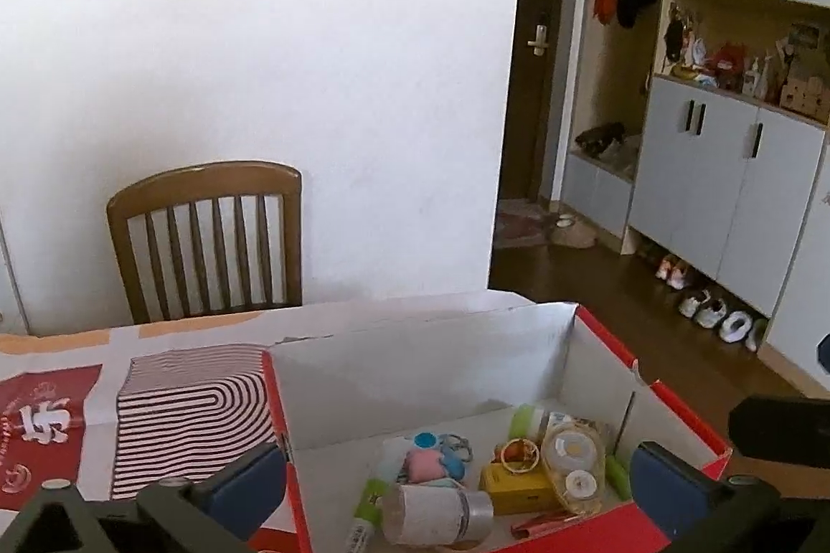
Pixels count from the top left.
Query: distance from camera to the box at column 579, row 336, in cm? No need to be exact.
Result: ~48 centimetres
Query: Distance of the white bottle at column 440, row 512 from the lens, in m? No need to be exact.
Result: ~0.33 metres
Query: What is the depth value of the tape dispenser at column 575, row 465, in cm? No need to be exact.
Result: ~39 centimetres
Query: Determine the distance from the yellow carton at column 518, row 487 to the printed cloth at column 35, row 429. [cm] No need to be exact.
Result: ~46 centimetres
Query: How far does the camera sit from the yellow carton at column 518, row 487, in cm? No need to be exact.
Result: ~39 centimetres
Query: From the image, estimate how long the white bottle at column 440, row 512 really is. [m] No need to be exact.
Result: ~0.08 metres
